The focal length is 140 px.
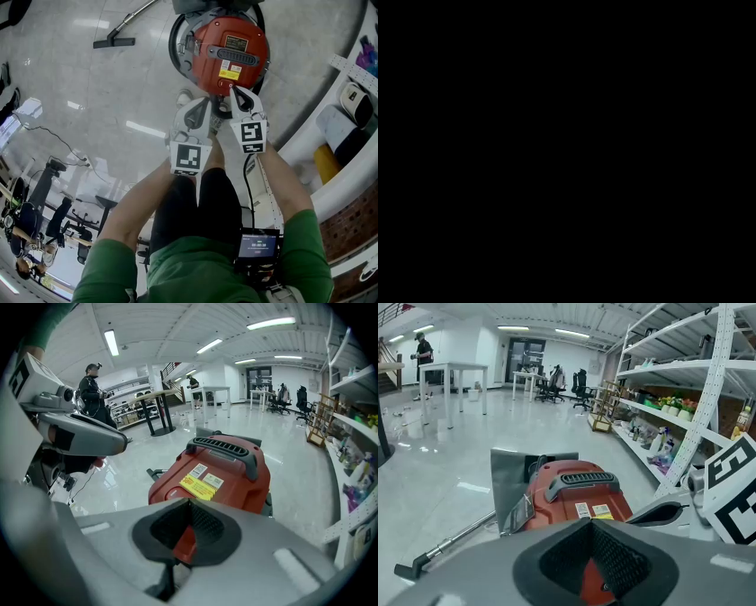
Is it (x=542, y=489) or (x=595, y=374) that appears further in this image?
(x=595, y=374)

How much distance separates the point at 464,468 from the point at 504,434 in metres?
0.668

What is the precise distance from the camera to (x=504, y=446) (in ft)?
4.145

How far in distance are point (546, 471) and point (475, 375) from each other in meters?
5.396

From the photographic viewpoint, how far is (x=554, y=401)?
4072 millimetres

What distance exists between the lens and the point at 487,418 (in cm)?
187.8

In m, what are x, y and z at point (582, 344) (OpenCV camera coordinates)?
(0.495, -4.379, 4.518)

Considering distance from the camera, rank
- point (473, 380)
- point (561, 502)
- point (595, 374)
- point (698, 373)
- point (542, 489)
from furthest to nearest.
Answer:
1. point (595, 374)
2. point (473, 380)
3. point (698, 373)
4. point (542, 489)
5. point (561, 502)

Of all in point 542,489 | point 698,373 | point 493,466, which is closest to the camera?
point 542,489

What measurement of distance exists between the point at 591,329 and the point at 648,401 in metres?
4.191

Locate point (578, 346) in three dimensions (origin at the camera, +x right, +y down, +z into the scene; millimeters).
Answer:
(326, -4381, 4648)

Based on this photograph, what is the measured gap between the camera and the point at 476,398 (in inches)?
113.13

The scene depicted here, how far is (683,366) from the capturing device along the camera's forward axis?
2.141 feet

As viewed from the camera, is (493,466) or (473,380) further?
(473,380)

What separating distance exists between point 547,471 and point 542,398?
13.766 feet

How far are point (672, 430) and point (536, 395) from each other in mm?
4114

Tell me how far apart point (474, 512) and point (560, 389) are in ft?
13.592

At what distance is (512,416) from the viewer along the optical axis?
7.084 feet

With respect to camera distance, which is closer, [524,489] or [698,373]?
[524,489]

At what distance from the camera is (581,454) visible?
4.499 feet

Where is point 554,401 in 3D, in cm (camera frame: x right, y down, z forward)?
(-43.3, -164.3, 410.7)

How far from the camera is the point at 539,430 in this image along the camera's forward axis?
1762 millimetres

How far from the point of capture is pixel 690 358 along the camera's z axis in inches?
41.31
